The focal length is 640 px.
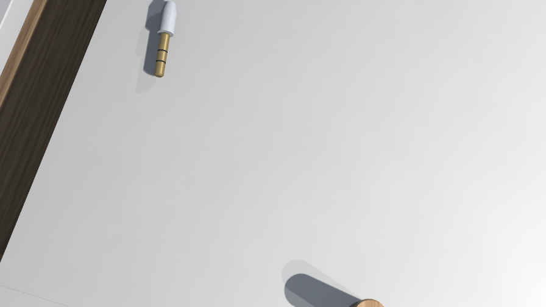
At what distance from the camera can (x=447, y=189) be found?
15.63 inches

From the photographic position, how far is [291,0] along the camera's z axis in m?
0.432

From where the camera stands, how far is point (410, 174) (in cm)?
39.9

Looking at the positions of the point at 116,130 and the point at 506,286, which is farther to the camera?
the point at 116,130

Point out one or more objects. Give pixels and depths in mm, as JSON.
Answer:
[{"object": "plug", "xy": [165, 35], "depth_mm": 416}]

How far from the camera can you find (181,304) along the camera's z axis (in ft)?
1.243

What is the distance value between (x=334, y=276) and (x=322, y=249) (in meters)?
0.017

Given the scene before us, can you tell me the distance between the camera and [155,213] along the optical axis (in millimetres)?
394

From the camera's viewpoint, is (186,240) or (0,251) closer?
(186,240)

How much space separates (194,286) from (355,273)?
3.80 inches

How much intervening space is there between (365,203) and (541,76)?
5.69 inches

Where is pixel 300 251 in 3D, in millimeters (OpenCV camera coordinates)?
(16, 60, 387)

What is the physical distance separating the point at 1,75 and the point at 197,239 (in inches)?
7.83

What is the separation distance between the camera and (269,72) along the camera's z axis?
418 millimetres

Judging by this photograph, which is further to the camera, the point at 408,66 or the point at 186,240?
the point at 408,66

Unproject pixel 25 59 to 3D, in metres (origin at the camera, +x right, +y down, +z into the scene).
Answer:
(-0.183, -0.070, 0.475)

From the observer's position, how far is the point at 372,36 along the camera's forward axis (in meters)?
0.425

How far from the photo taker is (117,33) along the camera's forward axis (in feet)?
1.397
